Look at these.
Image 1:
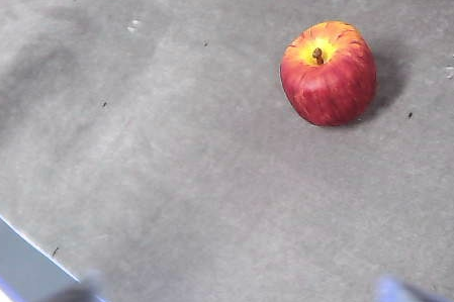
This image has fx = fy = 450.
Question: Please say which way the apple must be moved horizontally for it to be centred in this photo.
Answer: Left.

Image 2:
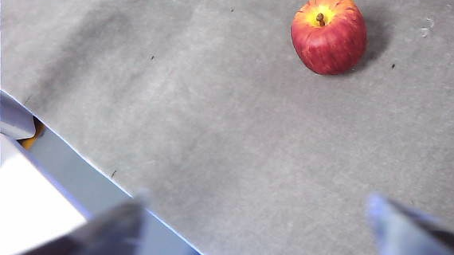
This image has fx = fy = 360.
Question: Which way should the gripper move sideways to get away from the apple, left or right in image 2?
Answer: Left.

